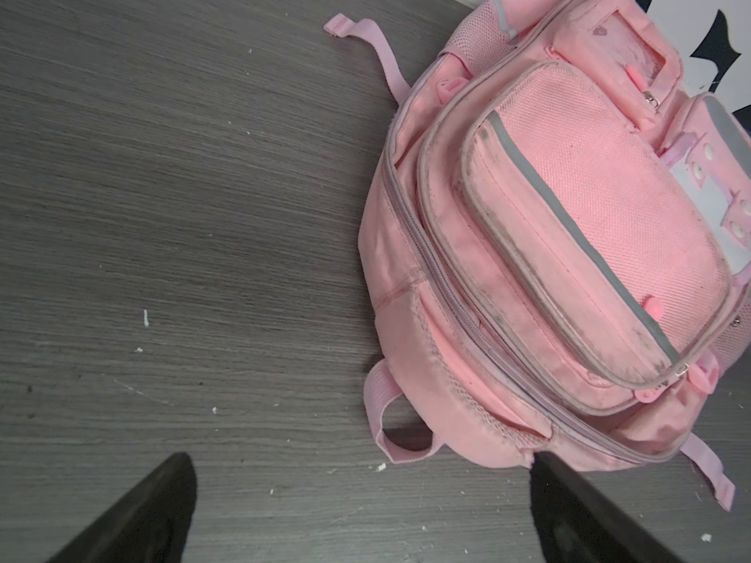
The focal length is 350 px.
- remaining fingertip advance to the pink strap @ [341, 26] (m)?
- The pink strap @ [341, 26] is 0.33 m ahead.
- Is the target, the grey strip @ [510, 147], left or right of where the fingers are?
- From what I can see, right.
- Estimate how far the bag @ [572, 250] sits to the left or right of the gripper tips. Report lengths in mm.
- Should be 153 mm right.
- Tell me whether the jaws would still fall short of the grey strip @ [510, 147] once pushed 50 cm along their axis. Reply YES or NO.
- NO
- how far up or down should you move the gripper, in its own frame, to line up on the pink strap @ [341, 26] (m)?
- It's 0.14 m up.
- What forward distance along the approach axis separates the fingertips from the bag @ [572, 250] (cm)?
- About 16 cm.
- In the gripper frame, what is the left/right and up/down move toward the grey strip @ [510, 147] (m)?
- Shift 0.11 m right and 0.06 m up.
